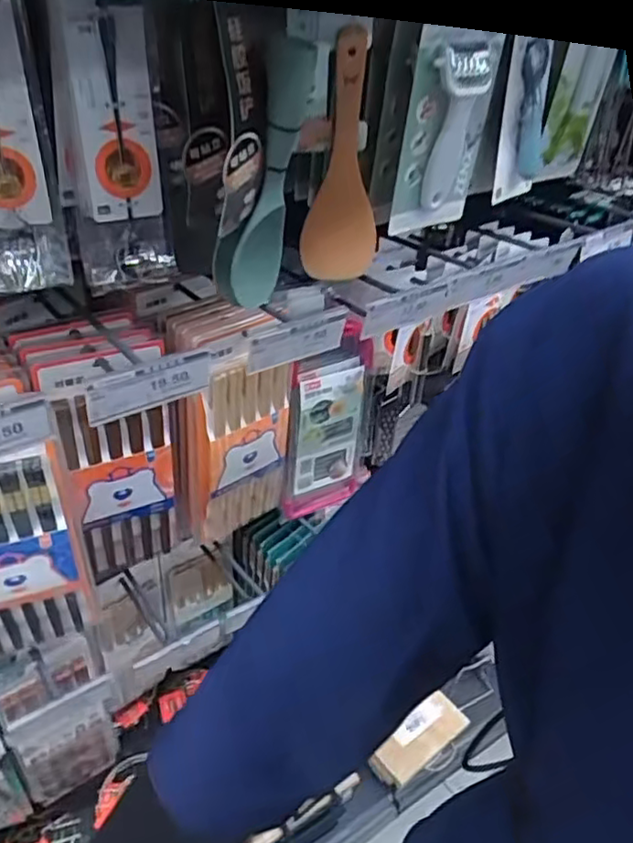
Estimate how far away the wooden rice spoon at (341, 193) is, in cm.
62.8
